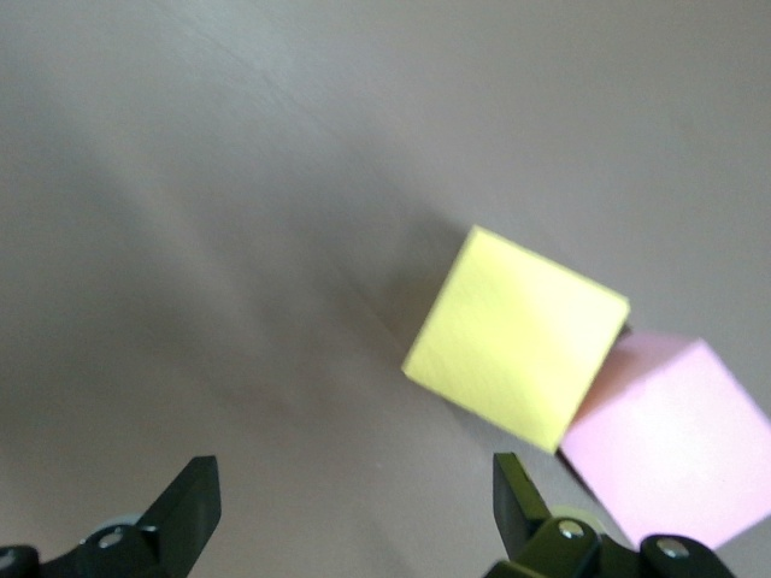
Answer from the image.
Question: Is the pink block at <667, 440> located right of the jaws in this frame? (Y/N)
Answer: Y

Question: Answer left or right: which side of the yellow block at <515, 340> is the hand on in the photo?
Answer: Left

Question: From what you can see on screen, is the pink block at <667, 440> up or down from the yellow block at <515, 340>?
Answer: Down

